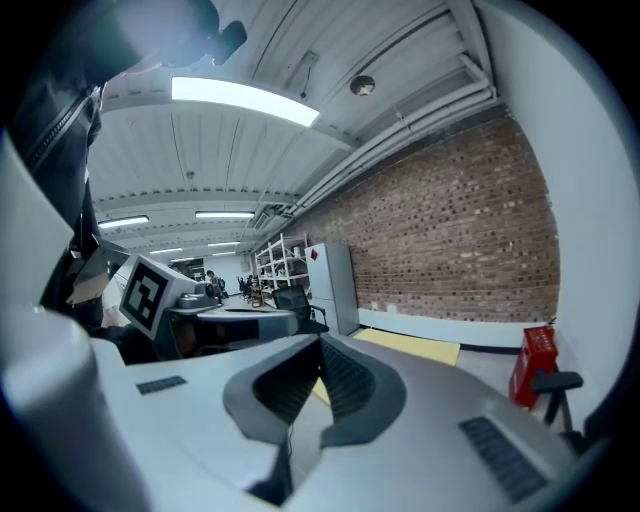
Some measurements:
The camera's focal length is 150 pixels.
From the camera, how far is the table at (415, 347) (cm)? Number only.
63.3
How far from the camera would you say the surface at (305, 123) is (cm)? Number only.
110.9
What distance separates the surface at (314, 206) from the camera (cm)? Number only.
319.4
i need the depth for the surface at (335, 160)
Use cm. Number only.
222.3
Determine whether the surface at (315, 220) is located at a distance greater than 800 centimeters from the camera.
No
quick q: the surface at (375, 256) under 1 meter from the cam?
No
